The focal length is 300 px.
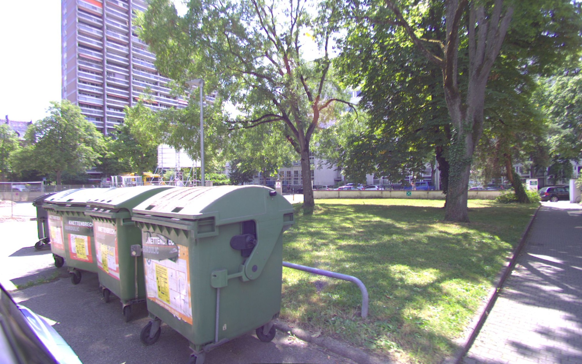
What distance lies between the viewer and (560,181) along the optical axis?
4777 cm

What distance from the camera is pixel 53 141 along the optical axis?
38917mm

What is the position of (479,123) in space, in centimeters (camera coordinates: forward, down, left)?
(957, -177, -610)

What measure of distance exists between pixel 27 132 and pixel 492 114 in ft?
157

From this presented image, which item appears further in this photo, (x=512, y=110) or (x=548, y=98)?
(x=548, y=98)

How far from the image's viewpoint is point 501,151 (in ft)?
56.6

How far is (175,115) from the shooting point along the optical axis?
12.2 metres

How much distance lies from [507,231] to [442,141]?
602 centimetres

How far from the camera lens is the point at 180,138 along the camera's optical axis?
12547mm

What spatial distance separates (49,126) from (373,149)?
142 ft

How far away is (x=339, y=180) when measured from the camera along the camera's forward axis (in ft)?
197

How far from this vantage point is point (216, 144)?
1391 centimetres

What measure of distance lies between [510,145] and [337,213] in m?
12.4

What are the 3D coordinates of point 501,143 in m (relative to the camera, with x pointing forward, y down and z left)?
(17.21, -2.09, -12.23)

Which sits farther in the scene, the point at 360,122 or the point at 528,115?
the point at 360,122

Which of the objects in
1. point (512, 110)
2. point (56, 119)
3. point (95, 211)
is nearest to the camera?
point (95, 211)

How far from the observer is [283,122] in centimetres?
1805

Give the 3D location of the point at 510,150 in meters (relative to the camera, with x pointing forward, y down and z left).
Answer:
(17.43, -1.68, -12.92)

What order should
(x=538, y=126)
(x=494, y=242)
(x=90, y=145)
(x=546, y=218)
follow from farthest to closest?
1. (x=90, y=145)
2. (x=538, y=126)
3. (x=546, y=218)
4. (x=494, y=242)

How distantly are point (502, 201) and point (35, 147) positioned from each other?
51.8 m

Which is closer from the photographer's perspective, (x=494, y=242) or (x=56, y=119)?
(x=494, y=242)

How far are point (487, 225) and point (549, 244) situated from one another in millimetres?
1400

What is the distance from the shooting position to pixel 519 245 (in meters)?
6.48
